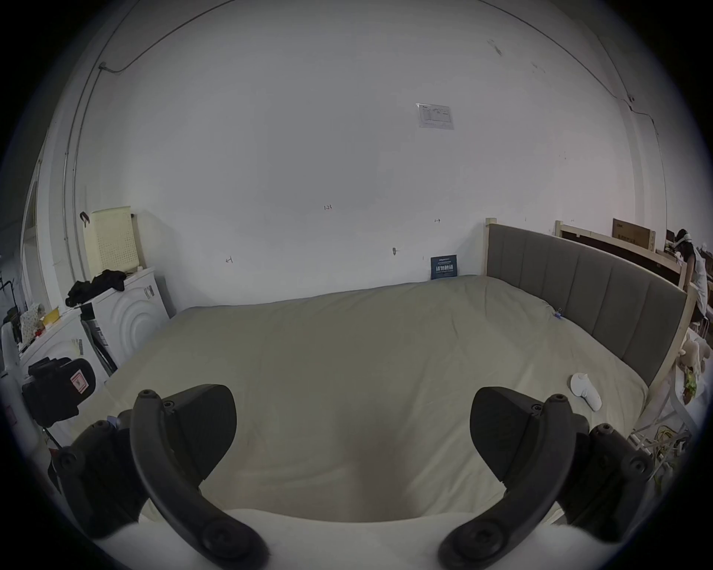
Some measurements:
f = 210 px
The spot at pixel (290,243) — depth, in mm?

1117 mm.

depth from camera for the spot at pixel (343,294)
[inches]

44 in.

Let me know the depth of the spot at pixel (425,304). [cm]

90 cm.

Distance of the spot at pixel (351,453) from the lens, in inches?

13 in.

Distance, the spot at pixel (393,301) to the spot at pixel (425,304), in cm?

15 cm.

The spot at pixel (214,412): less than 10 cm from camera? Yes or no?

Yes.

